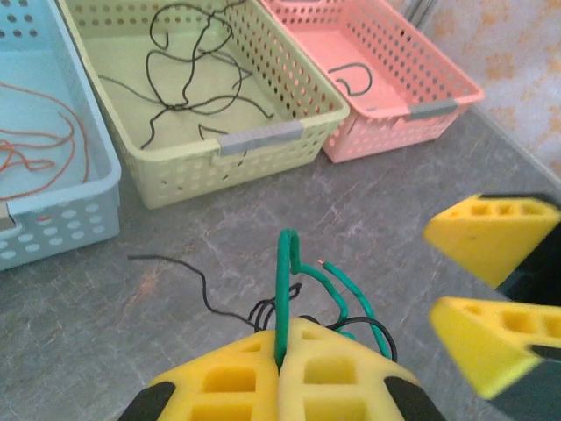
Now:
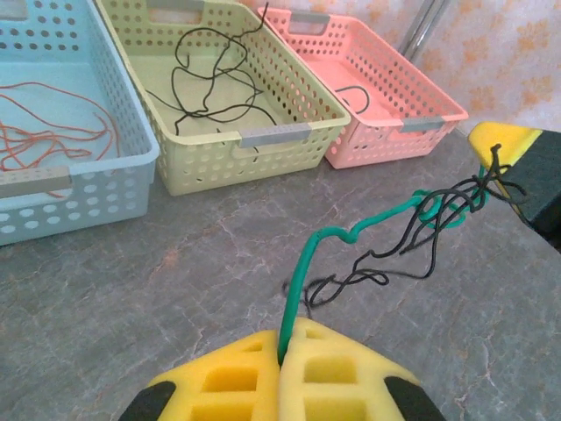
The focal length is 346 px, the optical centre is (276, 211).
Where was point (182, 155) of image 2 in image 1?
[154, 170]
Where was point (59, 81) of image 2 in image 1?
[17, 74]
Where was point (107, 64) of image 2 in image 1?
[65, 57]
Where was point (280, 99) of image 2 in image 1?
[271, 83]
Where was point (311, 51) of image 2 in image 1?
[307, 20]
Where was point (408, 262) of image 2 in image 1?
[414, 271]
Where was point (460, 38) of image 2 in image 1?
out of view
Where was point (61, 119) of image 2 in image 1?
[21, 123]
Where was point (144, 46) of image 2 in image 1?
[114, 25]
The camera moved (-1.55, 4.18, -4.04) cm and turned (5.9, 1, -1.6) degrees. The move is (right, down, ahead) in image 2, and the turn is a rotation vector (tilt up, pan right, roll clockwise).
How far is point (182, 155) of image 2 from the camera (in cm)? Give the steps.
Same point in image 1: (154, 170)
Lens distortion: small
Corrected for the turn = (154, 170) rotated by (-5.9, -1, 1.6) degrees = (149, 202)
Disparity in y = 202 - 155 = 47 px
Pixels from centre = 202 - 211 = -9 px
Depth = (focal length * move down - pixels from centre * move ahead) / disparity = (346 * 4.18 - (-9) * (-4.04)) / 47 = (1446.28 - 36.36) / 47 = 1409.92 / 47 = 30.0 cm
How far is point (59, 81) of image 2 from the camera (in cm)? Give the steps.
Same point in image 1: (17, 74)
Lens distortion: small
Corrected for the turn = (17, 74) rotated by (-5.9, -1, 1.6) degrees = (20, 105)
Disparity in x = 20 - 59 = -39 px
Pixels from centre = 20 - 276 = -256 px
Depth = (focal length * move right - pixels from centre * move ahead) / disparity = (346 * (-1.55) - (-256) * (-4.04)) / (-39) = (-536.3 - 1034.24) / (-39) = -1570.54 / (-39) = 40.3 cm
